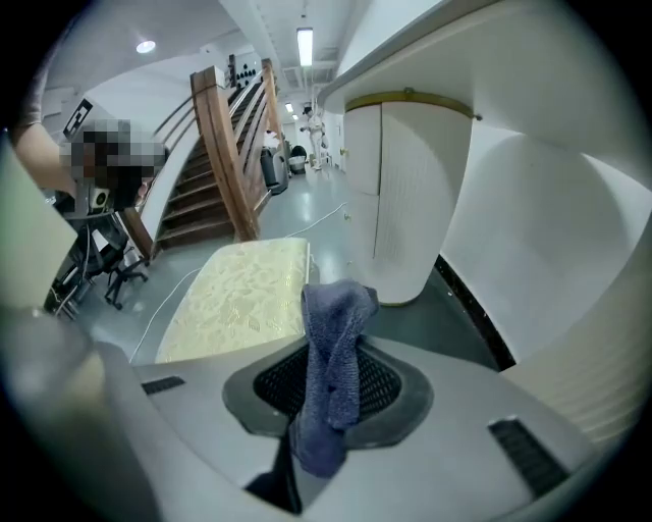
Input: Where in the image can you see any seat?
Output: <239, 297>
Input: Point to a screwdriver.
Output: Not in the image.
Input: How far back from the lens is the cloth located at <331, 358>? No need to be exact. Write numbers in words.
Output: Nine centimetres.
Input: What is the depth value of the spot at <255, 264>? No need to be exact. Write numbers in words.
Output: Twenty-nine centimetres.
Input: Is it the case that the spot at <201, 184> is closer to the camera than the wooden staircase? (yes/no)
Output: No.
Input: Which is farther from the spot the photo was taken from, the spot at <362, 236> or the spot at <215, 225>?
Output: The spot at <215, 225>.
